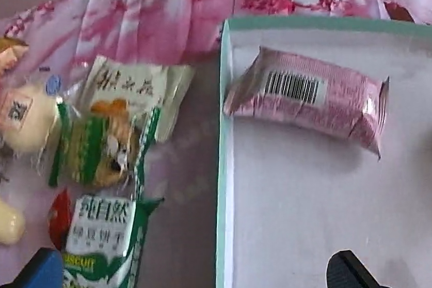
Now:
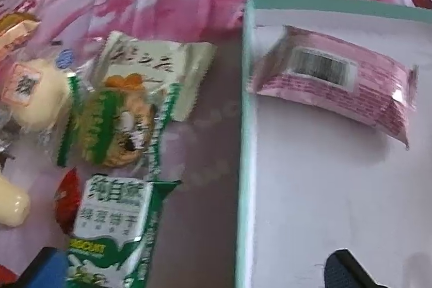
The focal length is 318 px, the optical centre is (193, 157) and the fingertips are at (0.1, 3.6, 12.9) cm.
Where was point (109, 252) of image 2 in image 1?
[100, 266]
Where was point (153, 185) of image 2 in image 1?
[138, 203]
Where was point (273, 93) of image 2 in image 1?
[247, 113]
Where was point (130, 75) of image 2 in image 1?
[115, 100]
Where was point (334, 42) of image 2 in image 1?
[305, 60]
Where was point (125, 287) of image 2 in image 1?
out of view
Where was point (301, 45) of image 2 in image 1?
[273, 66]
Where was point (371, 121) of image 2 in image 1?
[343, 134]
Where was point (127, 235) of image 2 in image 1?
[116, 250]
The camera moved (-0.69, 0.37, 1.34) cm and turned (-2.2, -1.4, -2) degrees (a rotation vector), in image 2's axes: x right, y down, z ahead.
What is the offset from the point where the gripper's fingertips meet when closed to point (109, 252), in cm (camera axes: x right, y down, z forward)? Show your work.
In image 1: (100, 266)
Lens distortion: too large to triangulate
Depth by eye ≈ 15.6 cm
Right of the camera ≈ -4.3 cm
Down from the camera ≈ 4.9 cm
Offset = (right, down, depth) - fingertips = (-4.3, 4.9, 15.6) - (0.1, 3.6, 12.9) = (-4.4, 1.3, 2.7) cm
Is that point where the fingertips would close? no
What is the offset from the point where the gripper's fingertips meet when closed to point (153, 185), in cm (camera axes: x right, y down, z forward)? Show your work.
In image 1: (138, 203)
Lens distortion: small
Corrected for the turn = (138, 203) rotated by (2.2, 1.4, 2) degrees = (145, 189)
Disparity in x = 145 - 153 = -8 px, too small to triangulate
Depth by eye ≈ 17.2 cm
Right of the camera = (x - centre x) * depth / focal length = (153 - 193) * 17.2 / 318 = -2.2 cm
Down from the camera = (y - centre y) * depth / focal length = (185 - 157) * 17.2 / 318 = 1.5 cm
Offset = (right, down, depth) - fingertips = (-2.2, 1.5, 17.2) - (0.1, 3.6, 12.9) = (-2.3, -2.1, 4.3) cm
Is that point where the fingertips would close? no
